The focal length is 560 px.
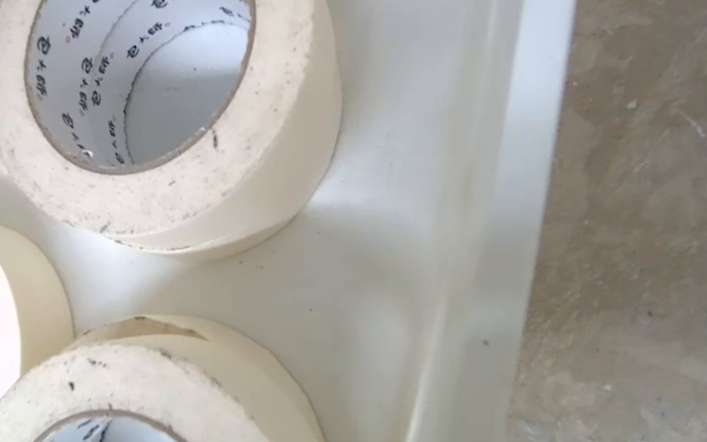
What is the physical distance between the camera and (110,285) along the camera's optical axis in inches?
9.01

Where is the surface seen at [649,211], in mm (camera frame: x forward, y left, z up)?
(212, -88, 4)

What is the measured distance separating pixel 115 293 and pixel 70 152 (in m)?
0.09

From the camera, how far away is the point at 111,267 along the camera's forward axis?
0.23 m

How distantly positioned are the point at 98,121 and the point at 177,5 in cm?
5.6

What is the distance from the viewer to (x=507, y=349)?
122 millimetres

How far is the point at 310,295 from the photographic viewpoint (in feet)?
0.71

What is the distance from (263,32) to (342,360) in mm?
114

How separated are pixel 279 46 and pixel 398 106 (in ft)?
0.25

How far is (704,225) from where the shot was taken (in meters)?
0.21

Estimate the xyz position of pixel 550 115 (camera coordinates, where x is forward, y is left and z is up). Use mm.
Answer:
(126, -36, 20)

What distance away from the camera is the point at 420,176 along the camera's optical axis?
21.8 centimetres

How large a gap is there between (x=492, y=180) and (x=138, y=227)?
91 millimetres

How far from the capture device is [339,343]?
215mm

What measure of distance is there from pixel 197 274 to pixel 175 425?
0.286 ft

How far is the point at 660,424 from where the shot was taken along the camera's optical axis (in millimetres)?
205

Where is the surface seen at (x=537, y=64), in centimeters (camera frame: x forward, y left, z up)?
(12.7, -3.5, 3.0)

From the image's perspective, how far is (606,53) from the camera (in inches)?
8.64
